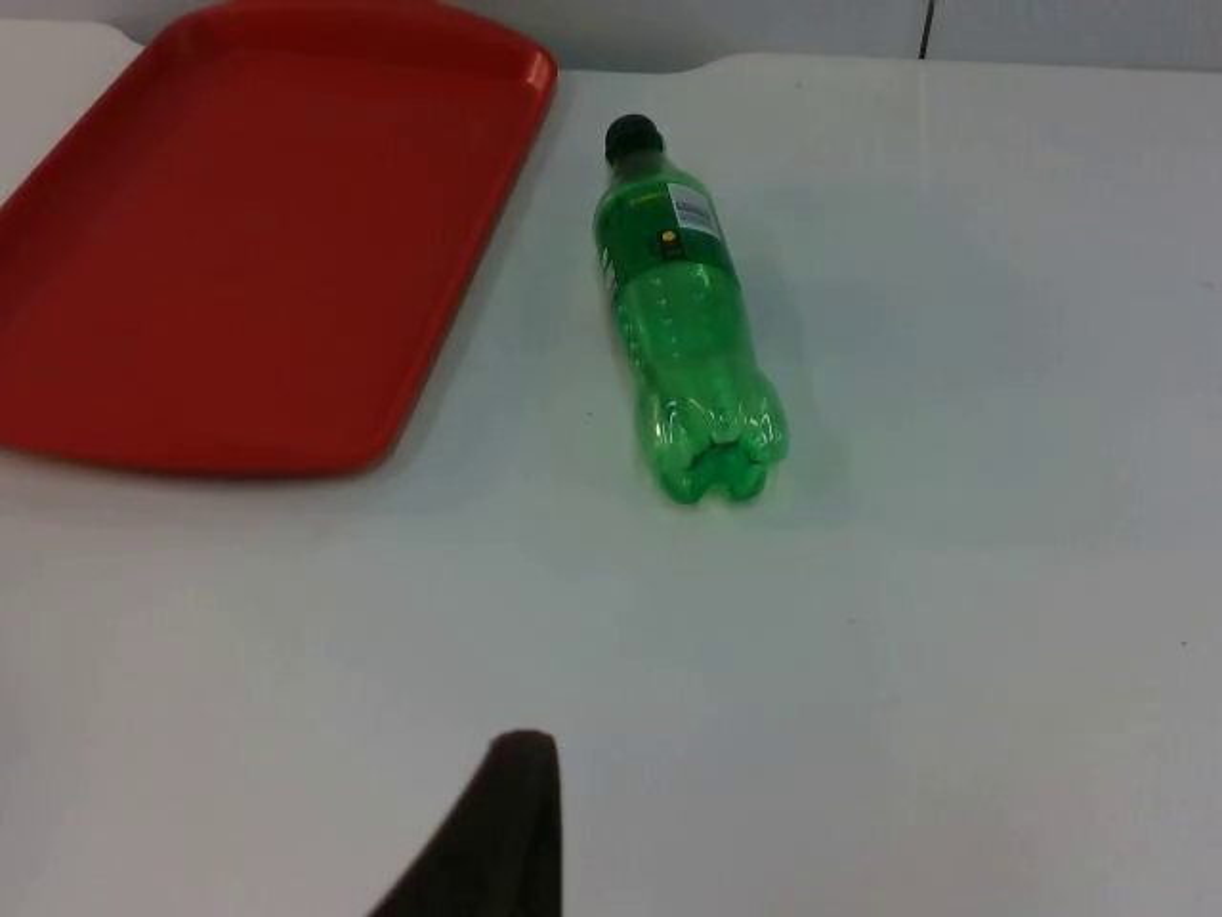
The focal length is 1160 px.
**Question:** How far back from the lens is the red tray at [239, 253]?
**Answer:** Around 606 mm.

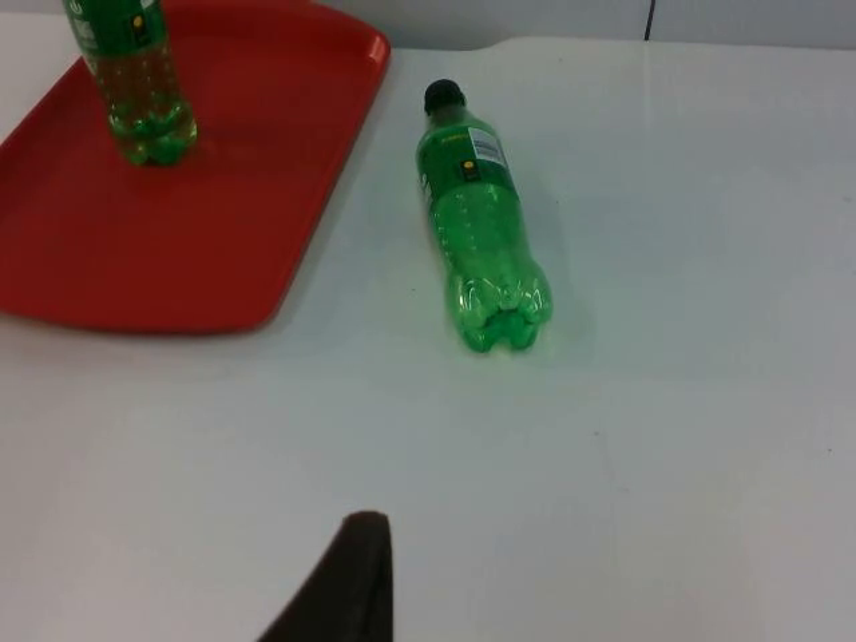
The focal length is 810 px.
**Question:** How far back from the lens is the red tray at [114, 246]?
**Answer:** Around 560 mm.

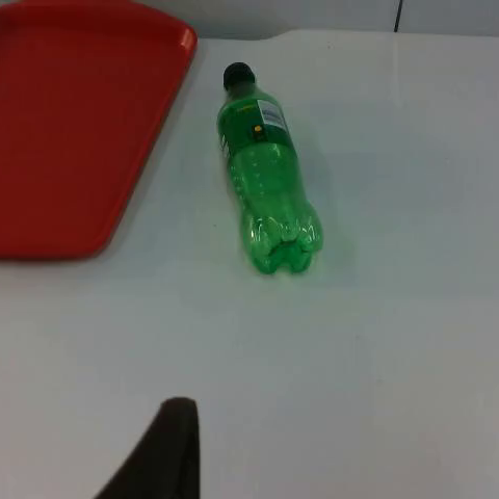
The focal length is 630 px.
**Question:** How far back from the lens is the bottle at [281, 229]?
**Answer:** Around 465 mm.

